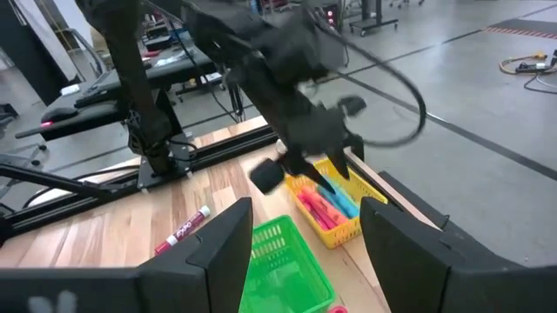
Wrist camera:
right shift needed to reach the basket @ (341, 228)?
yep
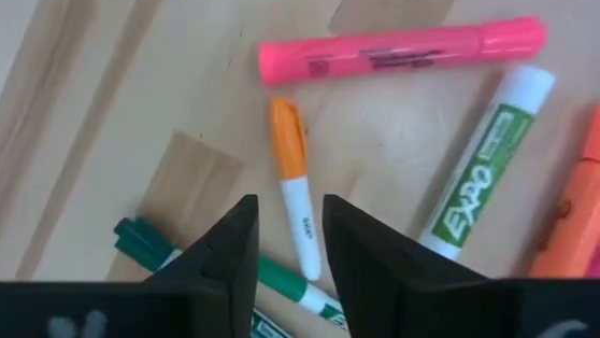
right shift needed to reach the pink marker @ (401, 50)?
yep
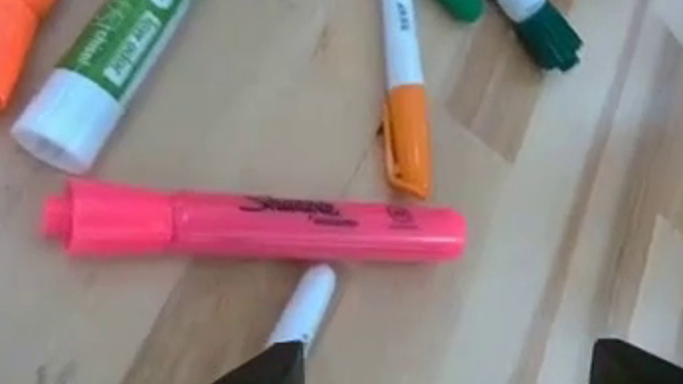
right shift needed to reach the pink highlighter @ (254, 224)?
nope
